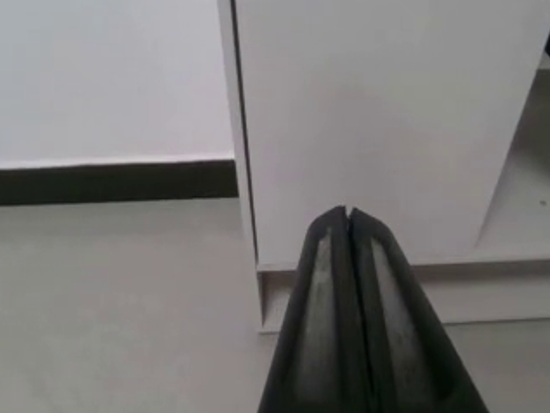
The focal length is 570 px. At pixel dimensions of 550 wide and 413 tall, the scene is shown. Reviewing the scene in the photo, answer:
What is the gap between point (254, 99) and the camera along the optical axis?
40.6 centimetres

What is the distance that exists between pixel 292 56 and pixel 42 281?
0.45 metres

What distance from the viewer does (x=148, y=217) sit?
735 millimetres

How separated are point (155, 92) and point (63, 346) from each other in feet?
0.99

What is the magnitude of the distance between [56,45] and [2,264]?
27.0 centimetres

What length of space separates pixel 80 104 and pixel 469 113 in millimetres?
445

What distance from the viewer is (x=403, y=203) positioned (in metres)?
0.48

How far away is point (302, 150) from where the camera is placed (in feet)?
1.44

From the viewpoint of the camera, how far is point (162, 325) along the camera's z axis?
2.085 ft

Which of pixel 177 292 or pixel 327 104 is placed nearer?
pixel 327 104

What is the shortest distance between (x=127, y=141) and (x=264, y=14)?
38.2 cm

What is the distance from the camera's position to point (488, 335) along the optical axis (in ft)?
2.06

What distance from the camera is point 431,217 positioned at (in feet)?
1.64

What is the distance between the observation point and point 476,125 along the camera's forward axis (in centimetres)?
43.2

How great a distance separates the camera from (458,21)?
14.70 inches

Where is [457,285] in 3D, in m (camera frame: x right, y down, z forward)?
(0.213, 0.093, 0.652)

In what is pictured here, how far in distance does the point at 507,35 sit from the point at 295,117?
0.508ft

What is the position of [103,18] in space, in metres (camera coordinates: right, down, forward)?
(-0.177, -0.193, 0.602)

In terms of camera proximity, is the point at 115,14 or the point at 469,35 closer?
the point at 469,35

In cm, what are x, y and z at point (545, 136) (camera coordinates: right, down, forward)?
(30.9, -8.1, 64.0)

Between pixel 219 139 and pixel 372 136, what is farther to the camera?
pixel 219 139
